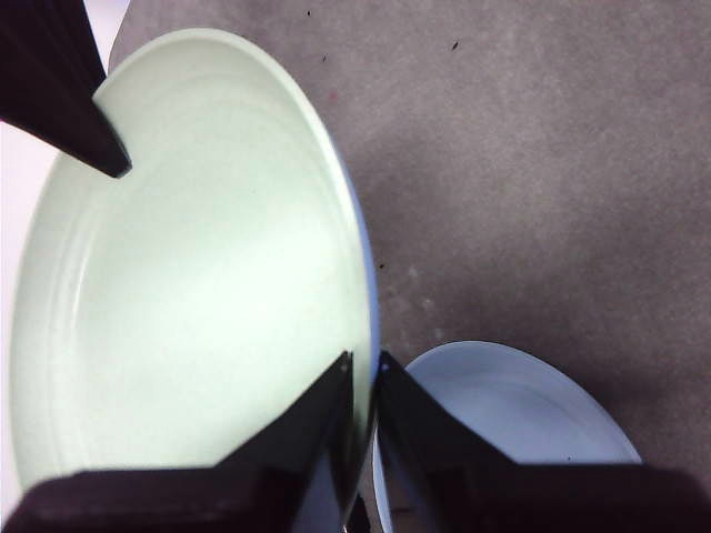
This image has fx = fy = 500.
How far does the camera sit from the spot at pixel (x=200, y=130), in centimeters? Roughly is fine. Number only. 17
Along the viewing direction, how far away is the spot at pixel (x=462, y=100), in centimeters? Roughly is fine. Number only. 33
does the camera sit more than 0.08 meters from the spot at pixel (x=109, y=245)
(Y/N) Y.
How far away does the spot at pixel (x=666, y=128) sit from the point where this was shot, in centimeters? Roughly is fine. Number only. 25
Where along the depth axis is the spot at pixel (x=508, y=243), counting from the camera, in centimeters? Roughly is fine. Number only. 31
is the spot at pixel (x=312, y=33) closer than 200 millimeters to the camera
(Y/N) N.
